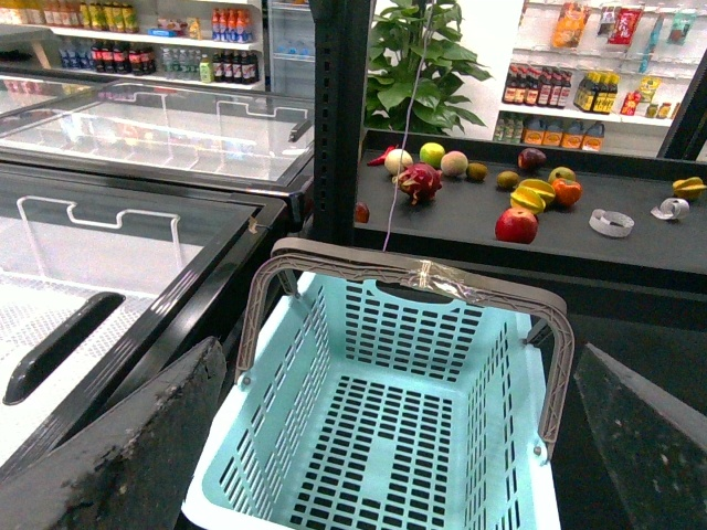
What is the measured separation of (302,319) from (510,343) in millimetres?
254

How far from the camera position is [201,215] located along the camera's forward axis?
81.6 cm

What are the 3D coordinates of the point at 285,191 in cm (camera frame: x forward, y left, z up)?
(87.4, 13.4, 15.7)

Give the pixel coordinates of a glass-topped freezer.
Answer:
(134, 133)

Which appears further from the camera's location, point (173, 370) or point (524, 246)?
point (524, 246)

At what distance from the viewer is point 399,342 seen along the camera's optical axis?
0.672 m

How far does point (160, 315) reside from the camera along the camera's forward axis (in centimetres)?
53.8

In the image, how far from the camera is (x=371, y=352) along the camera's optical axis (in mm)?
692

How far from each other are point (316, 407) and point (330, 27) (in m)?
0.574

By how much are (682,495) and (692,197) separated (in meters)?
1.674

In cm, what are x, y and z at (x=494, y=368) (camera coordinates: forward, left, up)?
(56.7, -18.2, -12.6)

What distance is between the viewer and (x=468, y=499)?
0.508 metres

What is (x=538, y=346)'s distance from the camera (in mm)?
477

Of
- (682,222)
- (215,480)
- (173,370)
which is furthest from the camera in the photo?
(682,222)

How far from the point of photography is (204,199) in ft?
2.760

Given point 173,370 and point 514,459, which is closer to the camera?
point 173,370

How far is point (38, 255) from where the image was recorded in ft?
2.910

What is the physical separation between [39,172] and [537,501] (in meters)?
1.021

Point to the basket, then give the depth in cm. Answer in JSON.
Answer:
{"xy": [409, 332], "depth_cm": 66.0}
